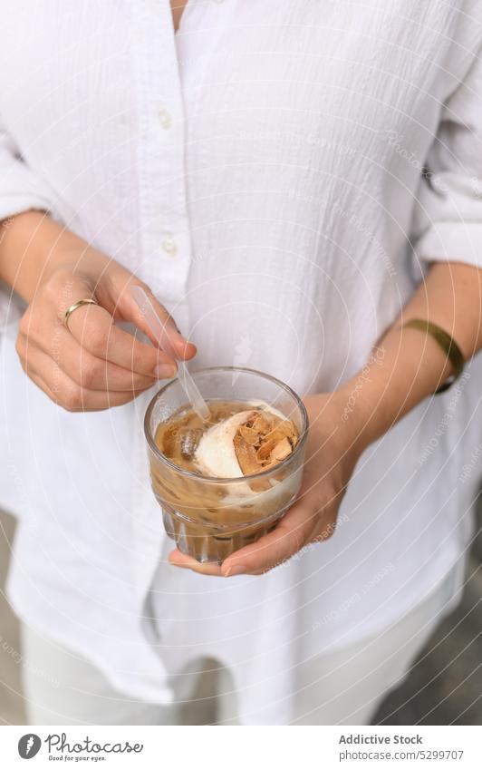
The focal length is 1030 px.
Q1. Of the two, the scoop of ice cream at <245, 443> and the gold bangle bracelet at <442, 344>, which is closest to the camera? Format: JSON
A1. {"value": "scoop of ice cream"}

Q2. Of the two, the iced coffee drink at <226, 461> and the spot at <252, 327>, which is closest to the camera? Format: JSON
A2. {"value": "iced coffee drink at <226, 461>"}

Q3. What's the camera depth reading for the spot at <405, 297>? Report lengths in meters. Format: JSON
A3. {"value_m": 0.68}

Q4. What's the range from the camera to the spot at <258, 258>? Report lengths in meters. Format: JSON
A4. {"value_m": 0.62}

Q5. Could you work out the distance between the gold bangle bracelet at <442, 344> and the scoop of ice cream at <245, 443>? Report lengths in meters. Format: JSON
A5. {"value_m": 0.18}

Q6. Along the viewing direction, how far away is the spot at <53, 87>? Report lengths in meters. Format: JSON
A6. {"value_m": 0.60}

